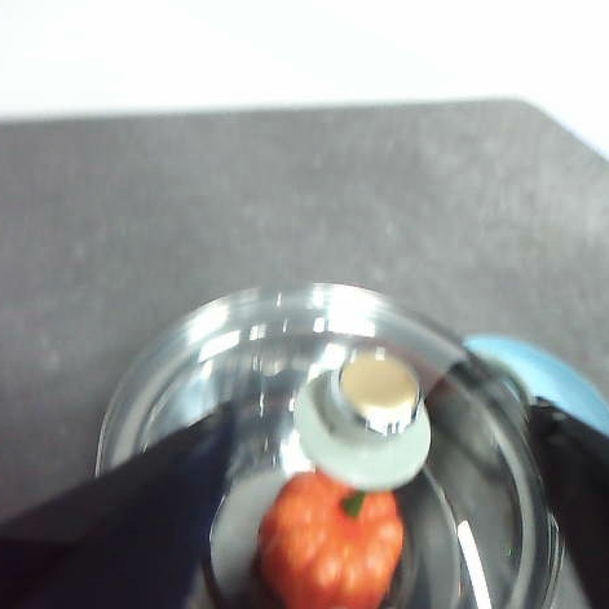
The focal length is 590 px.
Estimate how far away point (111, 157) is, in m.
0.666
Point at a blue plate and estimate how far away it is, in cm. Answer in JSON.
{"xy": [548, 376], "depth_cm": 60.1}
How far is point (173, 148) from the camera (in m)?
0.714
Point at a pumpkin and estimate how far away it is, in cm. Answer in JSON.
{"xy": [330, 538], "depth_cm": 30.6}
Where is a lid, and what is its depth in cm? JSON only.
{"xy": [384, 379], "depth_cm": 27.9}
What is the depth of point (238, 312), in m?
0.358
